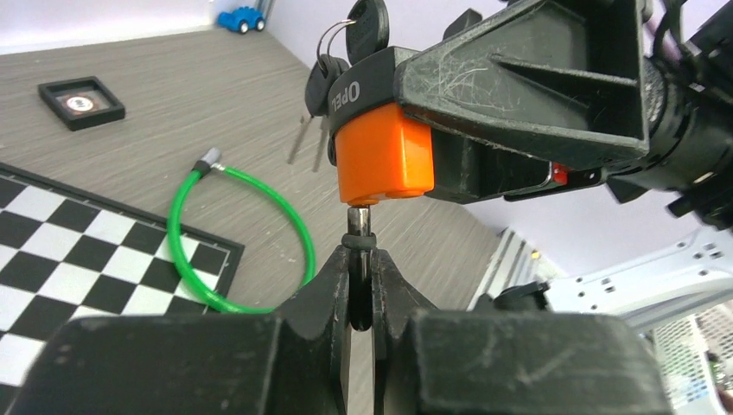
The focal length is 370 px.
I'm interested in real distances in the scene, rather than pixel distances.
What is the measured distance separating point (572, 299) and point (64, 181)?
23.89 inches

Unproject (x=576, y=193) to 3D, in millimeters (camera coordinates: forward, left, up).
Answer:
(685, -387, 28)

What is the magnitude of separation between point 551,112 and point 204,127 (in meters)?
0.560

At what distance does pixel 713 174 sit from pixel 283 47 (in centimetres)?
79.7

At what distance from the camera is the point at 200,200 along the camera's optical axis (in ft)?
1.630

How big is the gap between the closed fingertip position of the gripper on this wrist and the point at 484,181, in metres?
0.073

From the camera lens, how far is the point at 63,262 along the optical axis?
14.23 inches

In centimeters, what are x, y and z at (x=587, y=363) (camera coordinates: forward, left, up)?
(3.2, -1.9, -1.3)

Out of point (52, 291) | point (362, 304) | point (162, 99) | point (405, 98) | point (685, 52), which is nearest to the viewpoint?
point (405, 98)

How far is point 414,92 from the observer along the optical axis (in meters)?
0.097

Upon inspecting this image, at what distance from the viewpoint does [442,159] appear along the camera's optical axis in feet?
0.551

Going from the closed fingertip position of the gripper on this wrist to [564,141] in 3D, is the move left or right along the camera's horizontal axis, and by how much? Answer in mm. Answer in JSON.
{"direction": "right", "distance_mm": 61}

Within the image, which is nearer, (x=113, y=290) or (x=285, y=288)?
(x=113, y=290)

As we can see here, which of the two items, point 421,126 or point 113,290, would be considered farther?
point 113,290

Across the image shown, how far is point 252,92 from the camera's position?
2.218 feet

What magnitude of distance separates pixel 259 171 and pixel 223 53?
0.296 meters

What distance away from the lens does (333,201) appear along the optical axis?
23.86 inches

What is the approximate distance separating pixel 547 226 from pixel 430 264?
28.9cm

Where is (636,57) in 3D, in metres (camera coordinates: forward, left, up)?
(0.118, -0.087, 0.048)

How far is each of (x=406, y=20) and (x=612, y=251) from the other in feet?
1.911

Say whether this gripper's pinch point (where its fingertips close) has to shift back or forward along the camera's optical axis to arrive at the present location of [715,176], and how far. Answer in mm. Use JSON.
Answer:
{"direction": "forward", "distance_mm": 50}

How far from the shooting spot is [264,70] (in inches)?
28.87

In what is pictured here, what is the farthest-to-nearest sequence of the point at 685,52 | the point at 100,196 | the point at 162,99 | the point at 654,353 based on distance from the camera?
1. the point at 654,353
2. the point at 162,99
3. the point at 100,196
4. the point at 685,52

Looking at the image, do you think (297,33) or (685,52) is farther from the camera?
(297,33)

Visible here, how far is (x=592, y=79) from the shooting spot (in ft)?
0.374

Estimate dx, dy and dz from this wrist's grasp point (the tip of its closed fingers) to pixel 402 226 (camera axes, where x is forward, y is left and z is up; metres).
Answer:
(0.496, -0.065, -0.012)

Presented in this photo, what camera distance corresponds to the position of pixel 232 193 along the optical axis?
52.6cm
